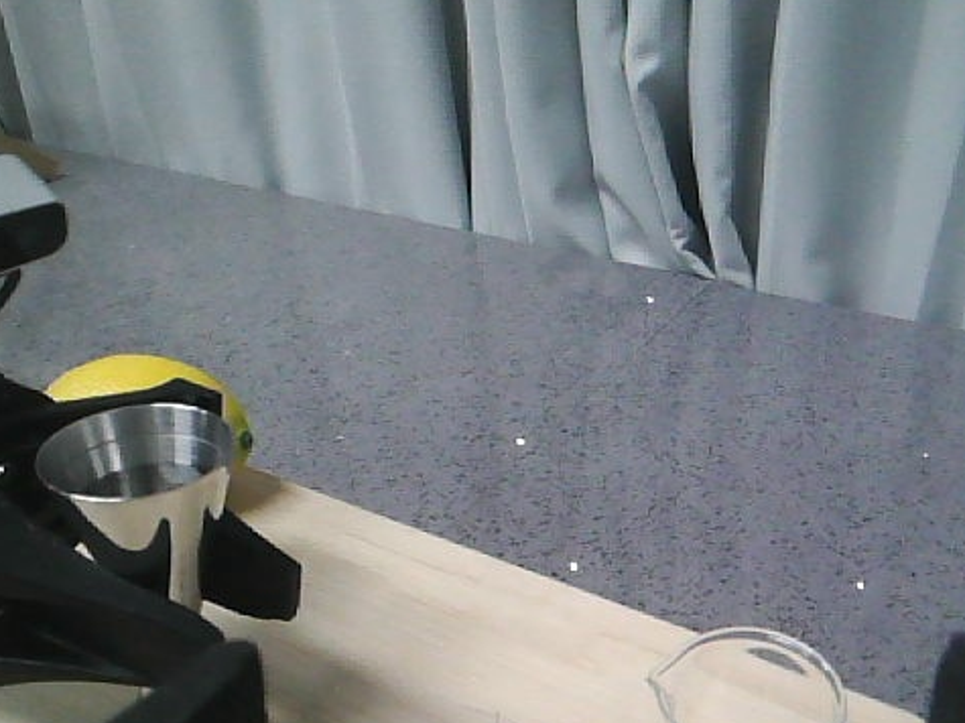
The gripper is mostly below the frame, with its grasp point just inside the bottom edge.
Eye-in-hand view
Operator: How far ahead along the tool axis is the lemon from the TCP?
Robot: approximately 29.3 cm
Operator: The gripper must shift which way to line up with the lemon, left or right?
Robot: left
